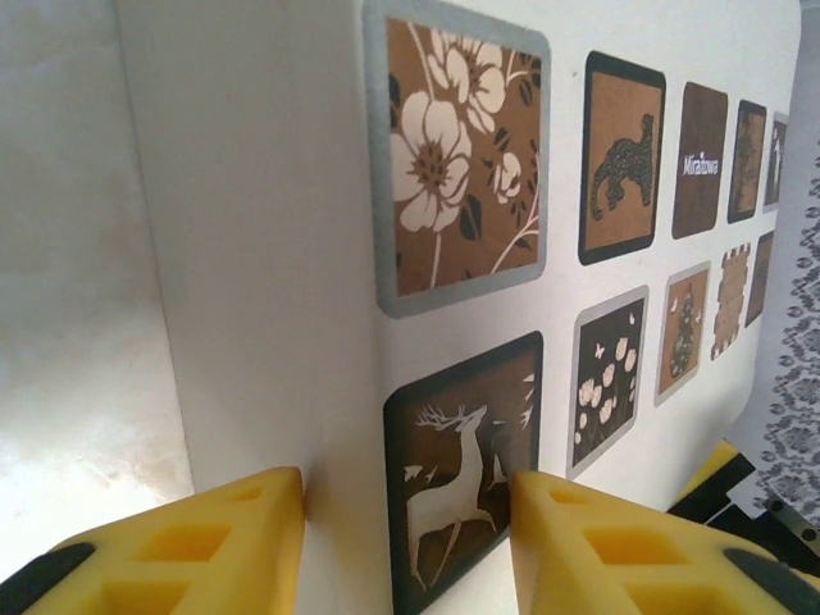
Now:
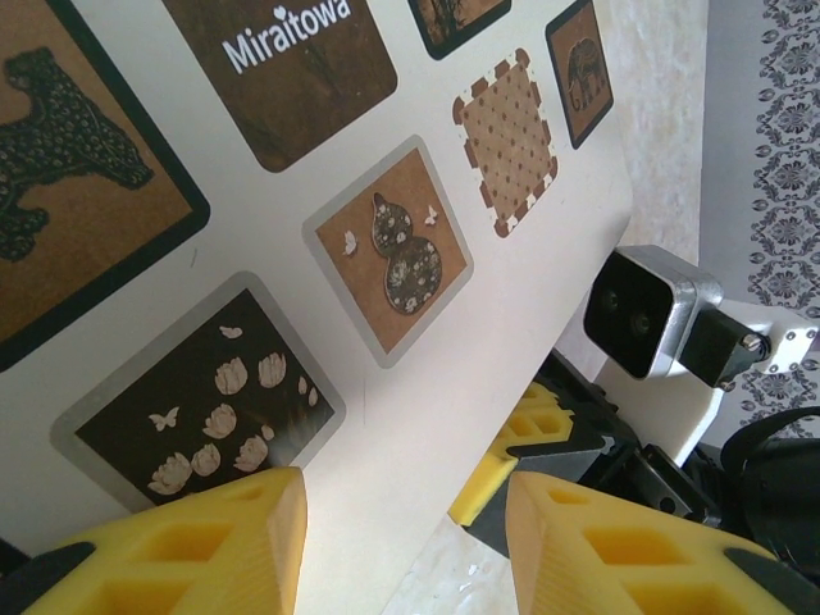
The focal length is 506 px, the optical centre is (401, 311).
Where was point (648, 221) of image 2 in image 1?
hidden
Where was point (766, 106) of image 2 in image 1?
[812, 223]
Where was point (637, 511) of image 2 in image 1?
on the gripper
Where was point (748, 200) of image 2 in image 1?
[785, 305]
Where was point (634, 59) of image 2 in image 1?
hidden
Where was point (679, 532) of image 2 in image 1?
on the gripper
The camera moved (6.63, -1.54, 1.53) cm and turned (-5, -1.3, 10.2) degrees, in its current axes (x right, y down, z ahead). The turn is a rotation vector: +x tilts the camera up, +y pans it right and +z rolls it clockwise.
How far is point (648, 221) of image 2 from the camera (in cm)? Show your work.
Same point in image 1: hidden, so can't triangulate
Depth ≈ 44.4 cm
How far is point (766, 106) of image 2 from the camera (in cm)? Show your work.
Same point in image 1: (812, 223)
Lens distortion: small
Without the rotation = (812, 223) rotated by (5, 1.3, -10.2) degrees = (815, 98)
Disparity in x = 815 - 766 = 49 px
Pixels from centre = 815 - 401 = 414 px
Depth = (focal length · move right - pixels from centre · move ahead) / disparity = (506 · 6.63 - 414 · 1.53) / 49 = (3354.78 - 633.42) / 49 = 2721.36 / 49 = 55.5 cm
